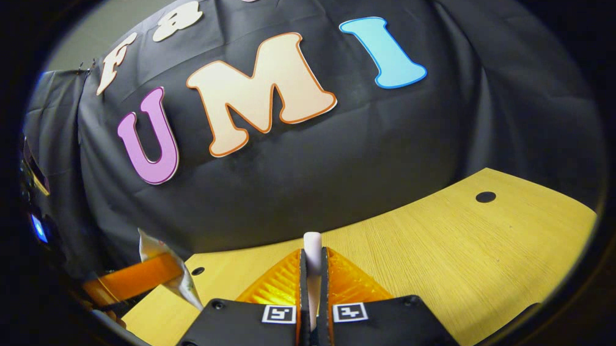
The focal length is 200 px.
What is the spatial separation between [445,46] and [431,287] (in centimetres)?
73.1

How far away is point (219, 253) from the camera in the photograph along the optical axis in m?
0.59

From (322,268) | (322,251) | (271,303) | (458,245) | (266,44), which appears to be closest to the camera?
(271,303)

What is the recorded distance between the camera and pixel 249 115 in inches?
18.39

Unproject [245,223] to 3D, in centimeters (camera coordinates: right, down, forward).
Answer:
(-18.1, 16.7, 53.0)

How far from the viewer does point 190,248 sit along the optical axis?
596 millimetres

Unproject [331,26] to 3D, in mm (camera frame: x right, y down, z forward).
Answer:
(66, -491, 421)

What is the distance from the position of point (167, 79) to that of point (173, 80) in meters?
0.03

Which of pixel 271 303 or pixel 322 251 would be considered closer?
pixel 271 303

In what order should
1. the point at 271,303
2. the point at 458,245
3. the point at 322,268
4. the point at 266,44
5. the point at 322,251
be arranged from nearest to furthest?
the point at 271,303 → the point at 322,268 → the point at 322,251 → the point at 458,245 → the point at 266,44

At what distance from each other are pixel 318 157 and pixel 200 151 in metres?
0.33

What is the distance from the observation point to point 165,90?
16.71 inches

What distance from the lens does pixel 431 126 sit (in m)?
0.43

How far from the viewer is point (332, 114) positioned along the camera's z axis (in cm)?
45.5

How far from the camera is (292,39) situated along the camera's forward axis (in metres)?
0.43

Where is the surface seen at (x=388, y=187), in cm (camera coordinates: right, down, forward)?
(20.8, 4.4, 47.2)

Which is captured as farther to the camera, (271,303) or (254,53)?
(254,53)

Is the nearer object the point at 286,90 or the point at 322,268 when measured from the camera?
the point at 322,268

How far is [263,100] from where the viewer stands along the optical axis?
1.507ft

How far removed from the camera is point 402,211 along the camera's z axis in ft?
1.42

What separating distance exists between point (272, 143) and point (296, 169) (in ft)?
0.31

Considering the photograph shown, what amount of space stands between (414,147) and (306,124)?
11.23 inches

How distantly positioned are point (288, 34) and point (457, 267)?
708 mm
